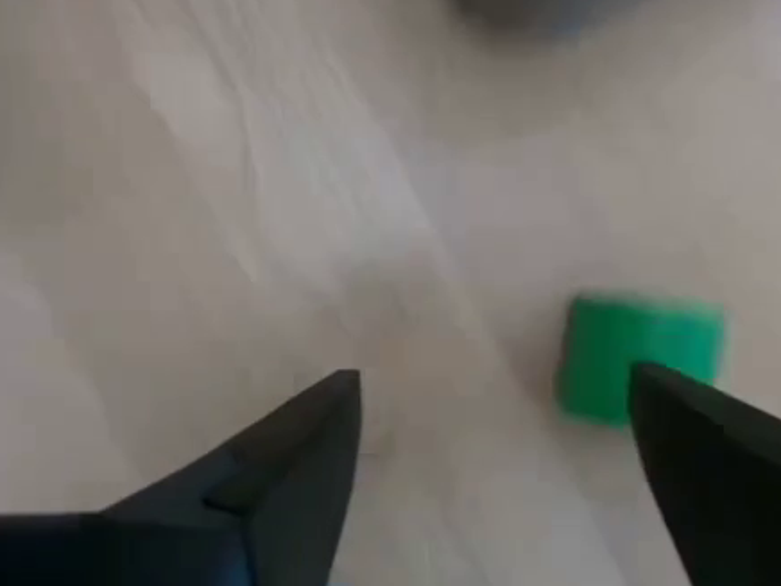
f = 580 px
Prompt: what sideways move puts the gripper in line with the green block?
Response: Right 35 mm.

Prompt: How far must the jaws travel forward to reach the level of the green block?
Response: Approx. 30 mm.

